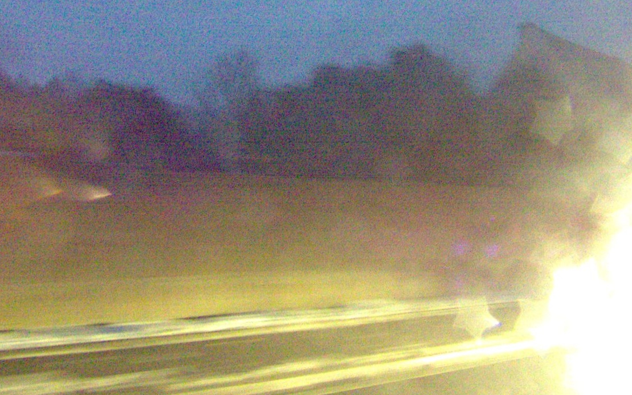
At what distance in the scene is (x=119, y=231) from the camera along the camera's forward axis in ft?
20.8

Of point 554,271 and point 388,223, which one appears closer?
point 388,223

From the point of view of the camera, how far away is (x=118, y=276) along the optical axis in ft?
20.9

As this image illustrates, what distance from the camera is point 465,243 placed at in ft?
30.4

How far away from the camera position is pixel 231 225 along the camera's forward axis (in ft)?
23.1

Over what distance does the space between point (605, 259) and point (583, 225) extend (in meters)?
1.13

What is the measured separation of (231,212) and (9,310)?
8.67 ft

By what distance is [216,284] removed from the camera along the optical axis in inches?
273

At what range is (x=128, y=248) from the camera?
639cm

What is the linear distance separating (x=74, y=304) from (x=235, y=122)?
1511 cm

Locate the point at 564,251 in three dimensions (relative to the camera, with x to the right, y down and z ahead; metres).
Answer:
(4.84, 1.02, 10.97)

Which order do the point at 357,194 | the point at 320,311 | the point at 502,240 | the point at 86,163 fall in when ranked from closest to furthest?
1. the point at 86,163
2. the point at 320,311
3. the point at 357,194
4. the point at 502,240

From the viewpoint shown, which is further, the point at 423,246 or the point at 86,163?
the point at 423,246

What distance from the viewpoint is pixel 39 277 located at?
5942 mm

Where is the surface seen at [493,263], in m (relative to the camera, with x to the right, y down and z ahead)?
(3.04, 1.10, 9.65)

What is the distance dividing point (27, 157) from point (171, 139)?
14.6 metres

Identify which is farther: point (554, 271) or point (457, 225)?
point (554, 271)

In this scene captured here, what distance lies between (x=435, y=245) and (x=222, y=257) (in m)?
3.60

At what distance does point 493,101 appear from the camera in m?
17.6

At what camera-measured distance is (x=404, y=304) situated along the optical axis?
800 centimetres

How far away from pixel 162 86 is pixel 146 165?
15.0m

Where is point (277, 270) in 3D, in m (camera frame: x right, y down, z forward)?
(-0.51, 0.92, 7.37)

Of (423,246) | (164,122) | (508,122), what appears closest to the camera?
(423,246)
